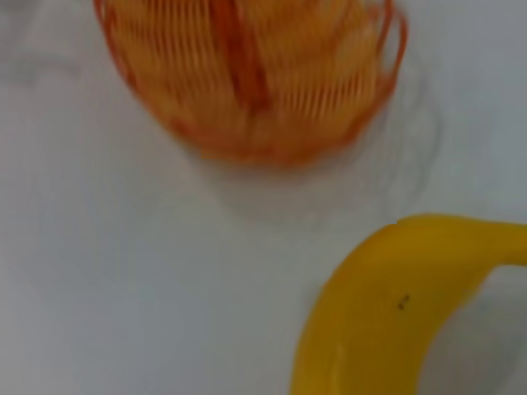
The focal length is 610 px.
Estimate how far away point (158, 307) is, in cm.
25.3
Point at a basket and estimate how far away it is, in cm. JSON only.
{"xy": [256, 60], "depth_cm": 30.0}
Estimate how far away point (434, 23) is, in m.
0.305
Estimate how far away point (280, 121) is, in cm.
28.3
